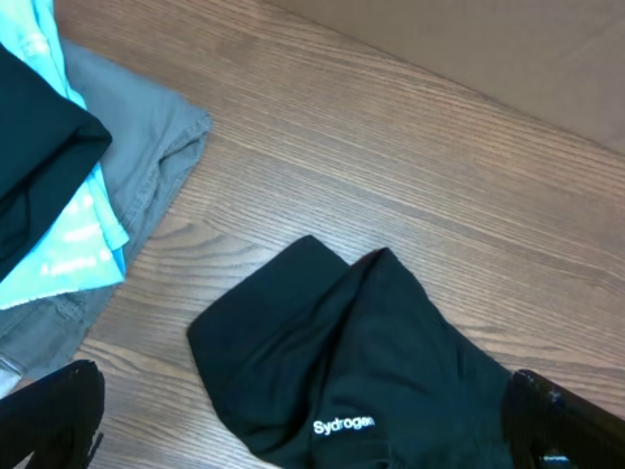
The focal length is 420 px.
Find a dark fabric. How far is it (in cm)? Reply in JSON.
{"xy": [326, 344], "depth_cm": 38.7}
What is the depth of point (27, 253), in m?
0.286
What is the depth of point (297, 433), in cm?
35.4
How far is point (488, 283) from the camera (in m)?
0.448
